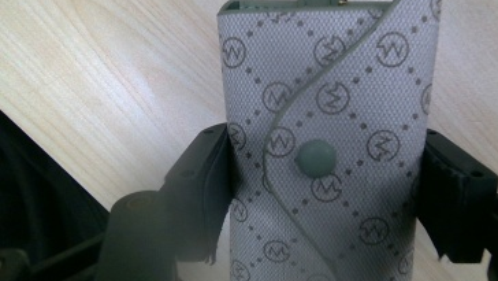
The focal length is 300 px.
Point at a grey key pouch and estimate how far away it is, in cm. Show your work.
Pixel: (329, 161)
Opposite edges: (230, 136), (424, 136)
Size in the image = 424 − 230 = 194 px
Physical size ≈ 5.3 cm
Depth = focal length × physical size / size in the image = 300 × 5.3 / 194 = 8.2 cm
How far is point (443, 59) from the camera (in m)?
0.111
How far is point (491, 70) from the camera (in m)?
0.110
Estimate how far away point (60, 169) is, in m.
0.205
